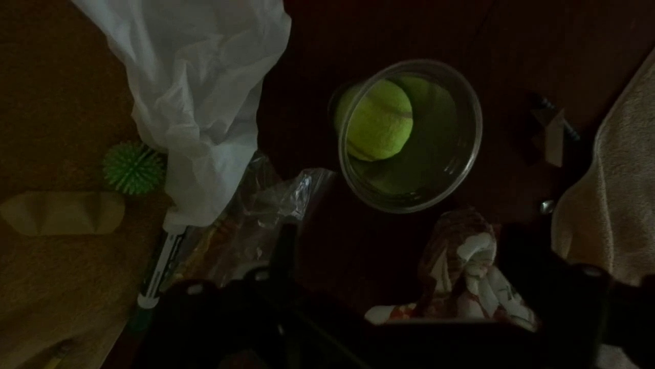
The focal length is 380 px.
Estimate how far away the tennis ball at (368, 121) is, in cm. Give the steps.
Physical size ≈ 5.0 cm
Endpoints: (345, 126), (412, 114)
Apparent size = √((412 − 345)² + (126 − 114)²) = 68 px
Distance = focal length × physical size ÷ apparent size = 380 × 5.0 ÷ 68 = 27.9 cm
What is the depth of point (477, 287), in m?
0.346
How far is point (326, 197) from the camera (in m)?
0.350
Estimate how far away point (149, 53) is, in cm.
22.4
